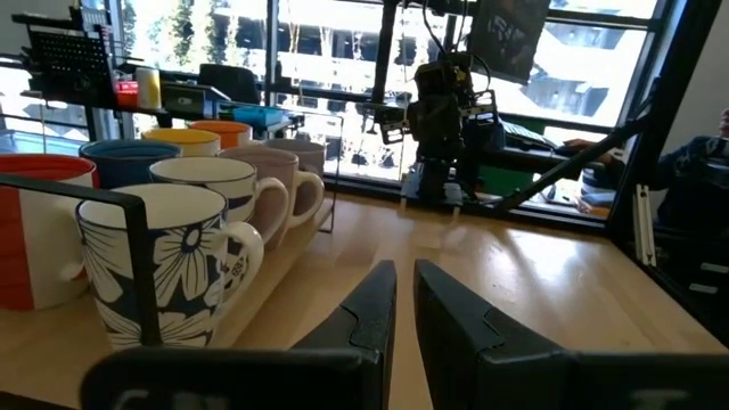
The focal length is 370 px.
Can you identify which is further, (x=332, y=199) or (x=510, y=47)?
(x=510, y=47)

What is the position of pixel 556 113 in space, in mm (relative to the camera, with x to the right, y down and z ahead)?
(1607, -813, 3125)

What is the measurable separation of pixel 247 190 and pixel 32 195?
14.0 cm

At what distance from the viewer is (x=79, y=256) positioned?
0.28 metres

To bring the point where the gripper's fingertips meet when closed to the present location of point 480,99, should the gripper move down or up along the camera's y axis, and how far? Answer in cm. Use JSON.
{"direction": "up", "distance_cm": 18.7}

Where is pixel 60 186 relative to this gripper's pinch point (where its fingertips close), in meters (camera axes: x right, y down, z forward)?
(-0.150, -0.029, 0.056)

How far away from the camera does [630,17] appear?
110.36 inches

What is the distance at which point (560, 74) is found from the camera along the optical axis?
118.79 inches

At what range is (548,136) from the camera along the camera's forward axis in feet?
10.42

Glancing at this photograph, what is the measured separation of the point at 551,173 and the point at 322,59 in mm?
2922

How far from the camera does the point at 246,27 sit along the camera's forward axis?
319.3 centimetres

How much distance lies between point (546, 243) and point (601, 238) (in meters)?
0.15

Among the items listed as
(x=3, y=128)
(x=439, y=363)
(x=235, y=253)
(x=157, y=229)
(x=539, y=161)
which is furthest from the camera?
(x=3, y=128)

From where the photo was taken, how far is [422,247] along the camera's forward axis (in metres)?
0.58

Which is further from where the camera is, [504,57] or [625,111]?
[625,111]

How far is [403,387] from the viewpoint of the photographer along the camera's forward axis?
31.1 centimetres

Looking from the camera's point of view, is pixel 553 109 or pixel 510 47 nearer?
pixel 510 47

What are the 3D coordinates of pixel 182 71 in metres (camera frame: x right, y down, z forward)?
(-1.696, -1.260, 3.353)

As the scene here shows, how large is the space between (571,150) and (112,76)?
87.23 inches

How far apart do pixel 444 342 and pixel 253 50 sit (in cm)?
362.8

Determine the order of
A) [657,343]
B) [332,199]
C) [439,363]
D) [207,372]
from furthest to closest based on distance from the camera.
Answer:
[332,199]
[657,343]
[439,363]
[207,372]

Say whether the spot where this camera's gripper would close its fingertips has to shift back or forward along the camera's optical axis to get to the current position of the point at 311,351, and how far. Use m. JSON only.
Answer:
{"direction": "back", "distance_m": 0.073}

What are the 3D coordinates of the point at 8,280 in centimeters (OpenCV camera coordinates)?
(-25.4, 5.1, 25.8)

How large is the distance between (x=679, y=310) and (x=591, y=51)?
3.14 metres

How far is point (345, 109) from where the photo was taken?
10.929ft

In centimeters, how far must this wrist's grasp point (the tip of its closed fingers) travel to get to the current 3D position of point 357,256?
41.8

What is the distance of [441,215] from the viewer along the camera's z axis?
2.379 ft
